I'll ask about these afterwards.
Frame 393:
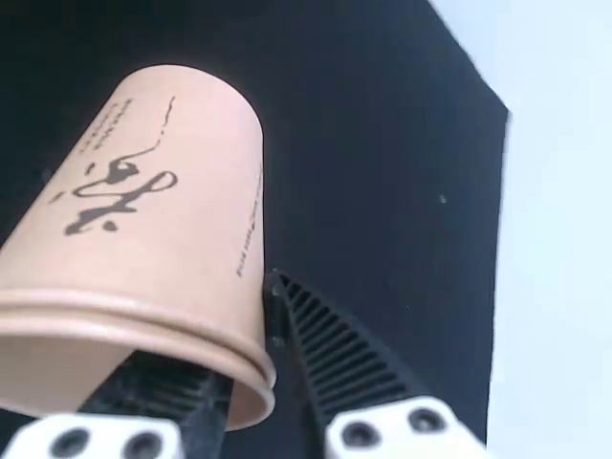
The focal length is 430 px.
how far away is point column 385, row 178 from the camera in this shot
About 37.0cm

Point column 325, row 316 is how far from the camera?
About 10.9cm

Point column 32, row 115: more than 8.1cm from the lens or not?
Yes

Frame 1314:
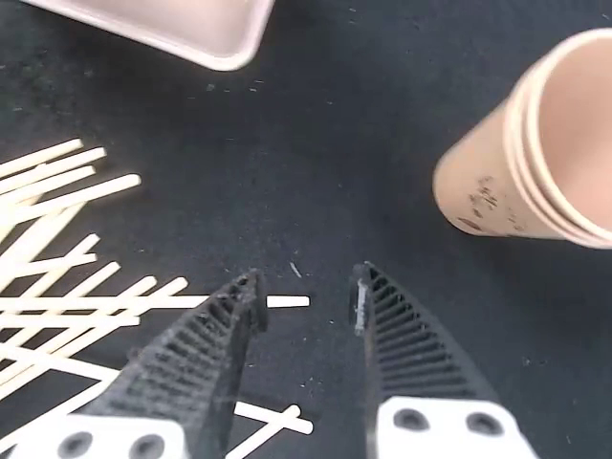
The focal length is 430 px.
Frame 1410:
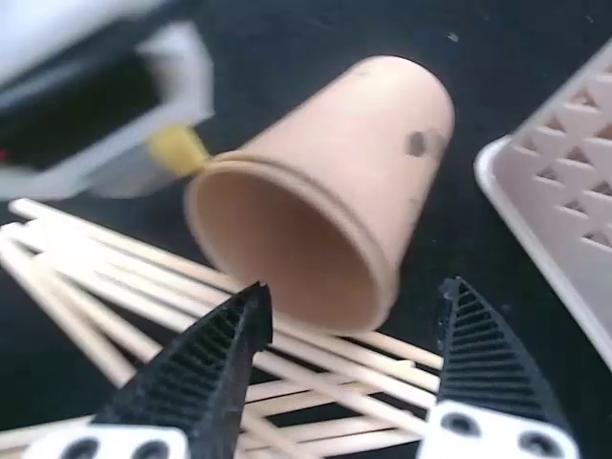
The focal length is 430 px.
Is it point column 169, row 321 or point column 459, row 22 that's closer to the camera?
Point column 169, row 321

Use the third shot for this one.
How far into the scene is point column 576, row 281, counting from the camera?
About 18.2cm

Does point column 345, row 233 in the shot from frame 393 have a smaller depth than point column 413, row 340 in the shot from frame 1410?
No

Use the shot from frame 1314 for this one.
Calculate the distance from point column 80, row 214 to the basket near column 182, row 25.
About 10.4cm

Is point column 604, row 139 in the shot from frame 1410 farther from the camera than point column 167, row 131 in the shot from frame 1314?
No

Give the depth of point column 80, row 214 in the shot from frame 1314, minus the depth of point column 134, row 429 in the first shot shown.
14.4cm

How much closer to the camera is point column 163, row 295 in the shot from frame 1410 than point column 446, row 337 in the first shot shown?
23.8cm

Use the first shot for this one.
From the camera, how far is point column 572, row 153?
About 52.3cm

